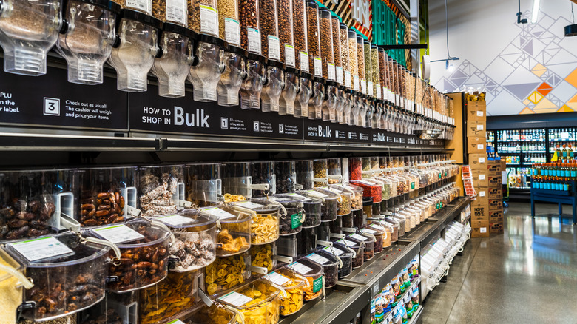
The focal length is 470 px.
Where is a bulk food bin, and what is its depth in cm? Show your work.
Location: (63, 274)
Edge pixels: (4, 297), (119, 256)
Size in pixels = √((119 - 4)² + (297 - 256)²) = 122 px
True size ≈ 29.0 cm
Depth = focal length · true size / size in pixels = 470 · 29.0 / 122 = 111.7 cm
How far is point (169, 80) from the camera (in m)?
1.50
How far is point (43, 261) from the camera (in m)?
1.08
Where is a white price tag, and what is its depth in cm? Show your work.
Location: (41, 248)
Edge pixels: (8, 244), (73, 251)
Size in pixels = √((73 - 8)² + (251 - 244)²) = 65 px
True size ≈ 15.9 cm
Depth = focal length · true size / size in pixels = 470 · 15.9 / 65 = 115.0 cm
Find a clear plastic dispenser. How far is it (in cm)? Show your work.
Location: (135, 49)
Edge pixels: (129, 92), (139, 12)
Size in pixels = √((139 - 129)² + (92 - 12)²) = 81 px
True size ≈ 23.6 cm
Depth = focal length · true size / size in pixels = 470 · 23.6 / 81 = 136.9 cm
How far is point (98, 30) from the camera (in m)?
1.26
